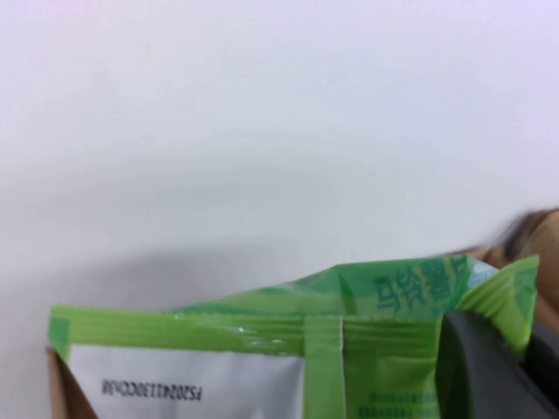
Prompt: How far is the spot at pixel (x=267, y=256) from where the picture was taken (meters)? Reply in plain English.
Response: The distance between the lens and the spot at pixel (x=267, y=256) is 0.305 m.

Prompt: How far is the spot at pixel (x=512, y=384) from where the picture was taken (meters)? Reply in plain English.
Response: The distance between the lens and the spot at pixel (x=512, y=384) is 0.081 m.

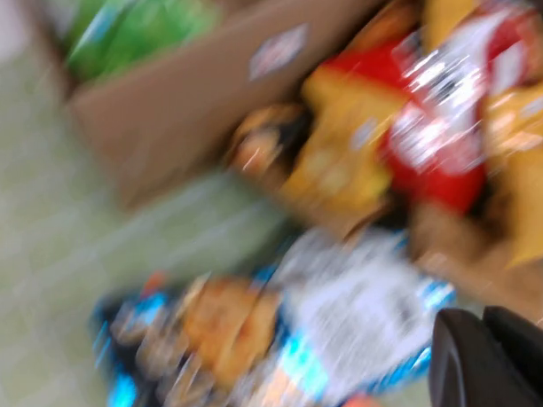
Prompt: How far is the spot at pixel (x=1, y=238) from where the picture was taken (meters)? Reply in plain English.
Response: The distance between the lens and the spot at pixel (x=1, y=238) is 0.438 m.

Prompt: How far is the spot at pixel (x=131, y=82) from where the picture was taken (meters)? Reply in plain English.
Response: The distance between the lens and the spot at pixel (x=131, y=82) is 0.321 m.

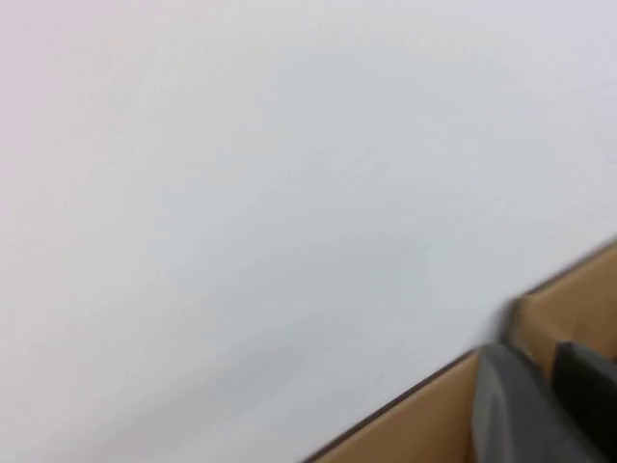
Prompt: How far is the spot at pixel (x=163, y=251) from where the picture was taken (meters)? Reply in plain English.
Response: The distance between the lens and the spot at pixel (x=163, y=251) is 0.257 m.

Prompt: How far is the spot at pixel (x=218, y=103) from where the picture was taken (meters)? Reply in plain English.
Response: The distance between the lens and the spot at pixel (x=218, y=103) is 0.243 m.

